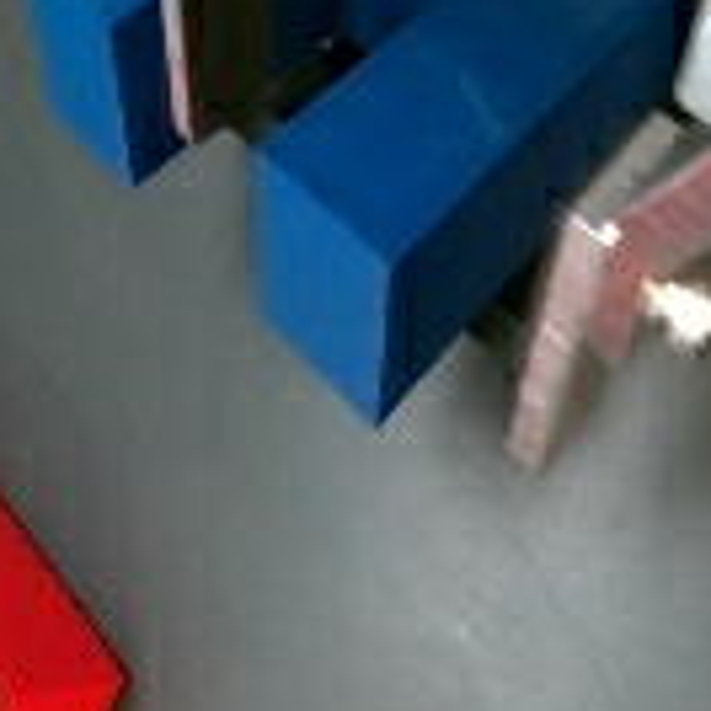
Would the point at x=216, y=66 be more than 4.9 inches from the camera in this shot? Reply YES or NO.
YES
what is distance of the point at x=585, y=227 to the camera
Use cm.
11.1 centimetres
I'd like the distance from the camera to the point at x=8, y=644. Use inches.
8.5 inches
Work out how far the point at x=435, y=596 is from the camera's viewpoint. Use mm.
214 millimetres
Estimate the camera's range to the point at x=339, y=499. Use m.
0.228 metres
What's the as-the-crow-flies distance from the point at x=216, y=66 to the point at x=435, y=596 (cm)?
11.2 centimetres
